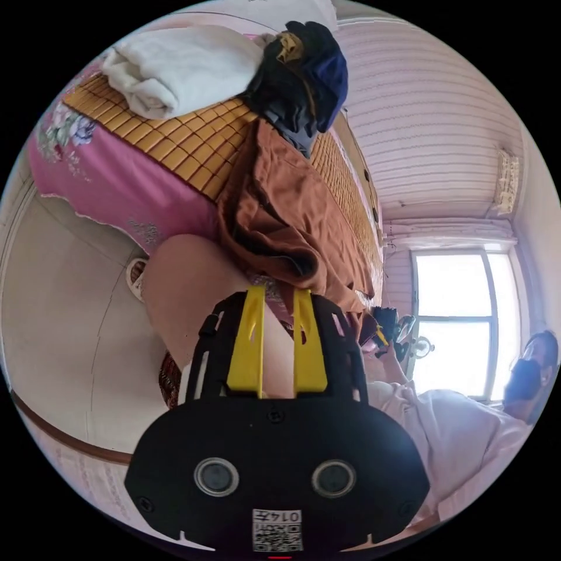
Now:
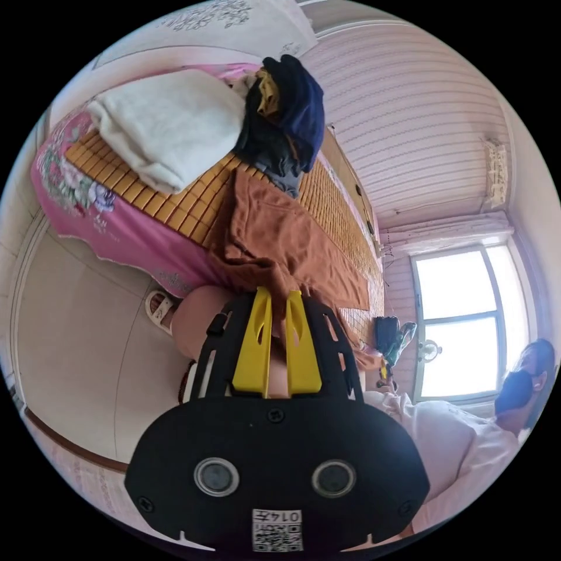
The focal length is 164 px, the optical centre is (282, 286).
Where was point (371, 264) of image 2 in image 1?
[374, 252]
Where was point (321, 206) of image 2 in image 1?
[331, 178]
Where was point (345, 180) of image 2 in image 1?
[355, 162]
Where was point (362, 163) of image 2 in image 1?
[372, 150]
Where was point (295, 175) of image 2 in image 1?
[309, 135]
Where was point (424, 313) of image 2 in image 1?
[420, 309]
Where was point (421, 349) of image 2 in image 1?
[413, 345]
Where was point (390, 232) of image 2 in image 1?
[392, 224]
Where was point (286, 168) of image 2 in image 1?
[301, 122]
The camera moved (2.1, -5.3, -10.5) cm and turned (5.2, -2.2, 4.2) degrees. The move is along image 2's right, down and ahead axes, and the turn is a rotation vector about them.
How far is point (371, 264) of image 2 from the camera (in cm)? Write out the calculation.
Match in image 1: (374, 252)
Lens distortion: too large to triangulate
Depth by eye: about 171.5 cm
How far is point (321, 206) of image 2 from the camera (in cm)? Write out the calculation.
Match in image 1: (331, 178)
Lens distortion: too large to triangulate
Depth by eye: about 86.6 cm
